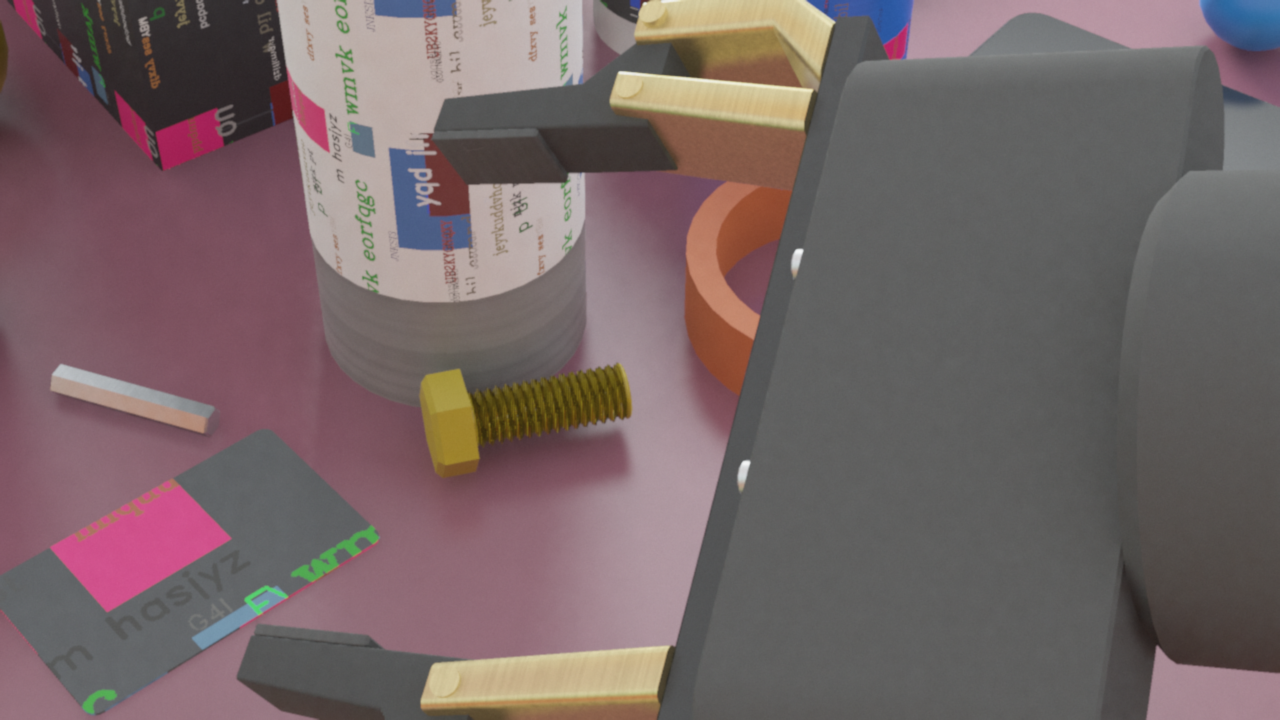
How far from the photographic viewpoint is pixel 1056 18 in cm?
67.2

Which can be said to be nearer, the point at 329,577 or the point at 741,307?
the point at 329,577

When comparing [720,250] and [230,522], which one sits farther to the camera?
[720,250]

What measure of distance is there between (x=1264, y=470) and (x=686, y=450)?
319mm

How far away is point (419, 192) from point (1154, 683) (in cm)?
21.7

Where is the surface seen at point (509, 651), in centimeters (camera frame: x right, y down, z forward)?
(-3.2, 7.2, 48.5)

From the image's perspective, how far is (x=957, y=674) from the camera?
23.6 cm

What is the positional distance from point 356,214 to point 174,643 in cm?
11.6

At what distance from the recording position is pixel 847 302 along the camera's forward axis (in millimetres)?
270

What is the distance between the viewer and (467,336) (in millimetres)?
528

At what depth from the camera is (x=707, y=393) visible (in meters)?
0.55

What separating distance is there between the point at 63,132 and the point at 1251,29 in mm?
390

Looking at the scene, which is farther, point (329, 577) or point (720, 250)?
point (720, 250)

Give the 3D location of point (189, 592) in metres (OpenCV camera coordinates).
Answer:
(-0.113, 0.059, 0.497)

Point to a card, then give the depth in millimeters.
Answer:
(180, 569), 502 millimeters

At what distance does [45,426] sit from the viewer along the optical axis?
21.26 inches

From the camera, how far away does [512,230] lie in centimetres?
50.9

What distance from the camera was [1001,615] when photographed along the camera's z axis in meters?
0.24
